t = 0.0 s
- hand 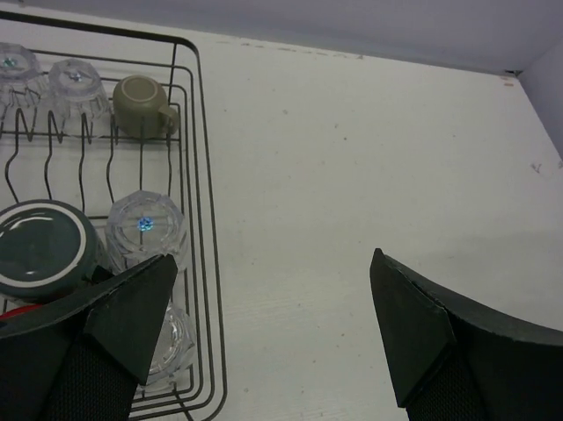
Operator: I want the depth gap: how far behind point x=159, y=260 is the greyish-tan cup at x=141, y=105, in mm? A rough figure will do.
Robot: 259 mm
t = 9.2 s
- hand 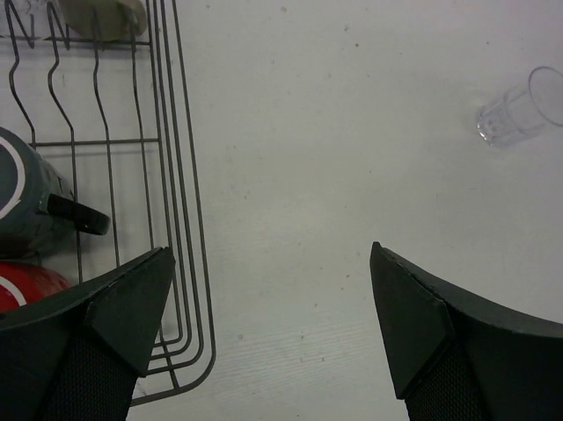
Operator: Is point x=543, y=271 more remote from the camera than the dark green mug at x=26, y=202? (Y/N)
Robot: Y
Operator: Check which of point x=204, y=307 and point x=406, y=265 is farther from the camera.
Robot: point x=204, y=307
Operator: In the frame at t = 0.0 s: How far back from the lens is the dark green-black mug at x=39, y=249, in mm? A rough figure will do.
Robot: 272 mm
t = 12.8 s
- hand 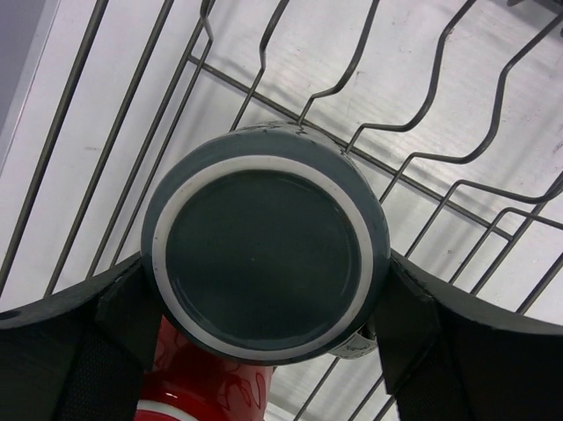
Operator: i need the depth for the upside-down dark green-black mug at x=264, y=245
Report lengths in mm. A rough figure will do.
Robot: 108 mm
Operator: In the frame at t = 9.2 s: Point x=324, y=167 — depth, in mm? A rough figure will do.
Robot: 407 mm
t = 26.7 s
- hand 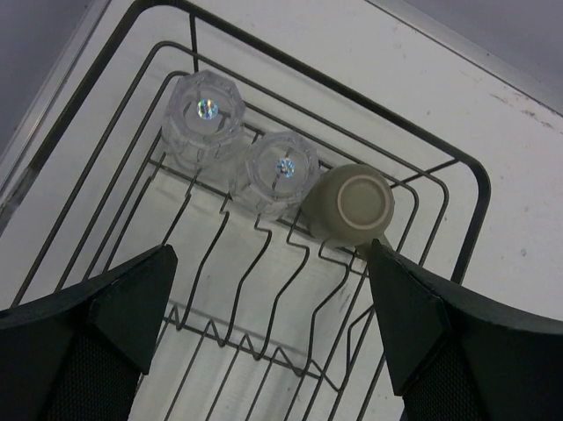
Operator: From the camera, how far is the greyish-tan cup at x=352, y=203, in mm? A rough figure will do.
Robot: 244 mm
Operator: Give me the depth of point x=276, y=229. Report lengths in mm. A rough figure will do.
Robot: 310 mm
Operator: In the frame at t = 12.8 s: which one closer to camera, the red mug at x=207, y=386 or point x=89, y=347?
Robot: point x=89, y=347
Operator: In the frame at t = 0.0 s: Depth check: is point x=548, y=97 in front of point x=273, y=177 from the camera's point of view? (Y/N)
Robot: N
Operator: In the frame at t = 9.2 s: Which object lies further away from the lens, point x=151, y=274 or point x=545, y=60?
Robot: point x=545, y=60
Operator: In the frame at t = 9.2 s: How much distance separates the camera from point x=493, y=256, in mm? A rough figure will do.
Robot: 453 mm
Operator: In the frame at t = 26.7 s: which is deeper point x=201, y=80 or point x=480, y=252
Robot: point x=480, y=252
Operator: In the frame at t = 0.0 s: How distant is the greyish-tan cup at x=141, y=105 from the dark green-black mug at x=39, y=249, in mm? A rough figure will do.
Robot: 199 mm
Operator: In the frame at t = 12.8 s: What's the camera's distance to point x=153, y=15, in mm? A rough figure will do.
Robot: 200 mm
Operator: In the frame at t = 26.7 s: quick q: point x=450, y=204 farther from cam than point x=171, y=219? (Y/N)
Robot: Y
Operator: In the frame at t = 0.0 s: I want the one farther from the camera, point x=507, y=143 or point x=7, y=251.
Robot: point x=507, y=143
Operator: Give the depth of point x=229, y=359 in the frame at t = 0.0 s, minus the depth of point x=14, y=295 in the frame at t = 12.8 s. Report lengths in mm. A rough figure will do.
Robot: 134 mm
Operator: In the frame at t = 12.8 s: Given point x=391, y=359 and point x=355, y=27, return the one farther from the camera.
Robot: point x=355, y=27
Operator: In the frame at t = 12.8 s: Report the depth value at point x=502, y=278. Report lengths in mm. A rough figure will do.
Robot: 215 mm
